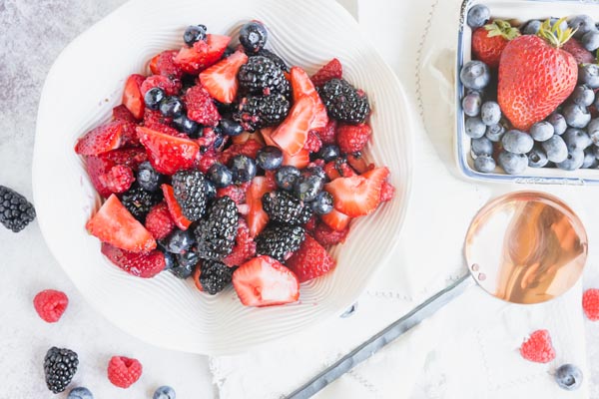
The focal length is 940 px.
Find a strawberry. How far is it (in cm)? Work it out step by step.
Location: (535, 76)
Endpoints: (514, 128), (559, 20)
Size in the image = √((559 - 514)² + (128 - 20)²) = 117 px
Physical size ≈ 5.7 cm
Depth = focal length · physical size / size in the image = 940 · 5.7 / 117 = 45.8 cm
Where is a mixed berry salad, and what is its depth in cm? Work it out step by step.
Location: (231, 168)
Endpoints: (93, 183), (386, 168)
Size in the image = √((386 - 93)² + (183 - 168)²) = 293 px
Physical size ≈ 13.7 cm
Depth = focal length · physical size / size in the image = 940 · 13.7 / 293 = 44.0 cm
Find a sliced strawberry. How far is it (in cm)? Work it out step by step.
Location: (120, 227)
Endpoints: (97, 212), (153, 248)
Size in the image = √((153 - 97)² + (248 - 212)²) = 67 px
Physical size ≈ 3.1 cm
Depth = focal length · physical size / size in the image = 940 · 3.1 / 67 = 43.5 cm
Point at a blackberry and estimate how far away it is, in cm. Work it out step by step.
Location: (218, 229)
Endpoints: (208, 259), (228, 197)
Size in the image = √((228 - 208)² + (259 - 197)²) = 65 px
Physical size ≈ 3.0 cm
Depth = focal length · physical size / size in the image = 940 · 3.0 / 65 = 43.4 cm
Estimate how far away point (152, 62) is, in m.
0.455
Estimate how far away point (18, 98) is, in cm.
51.6
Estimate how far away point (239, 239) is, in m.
0.439
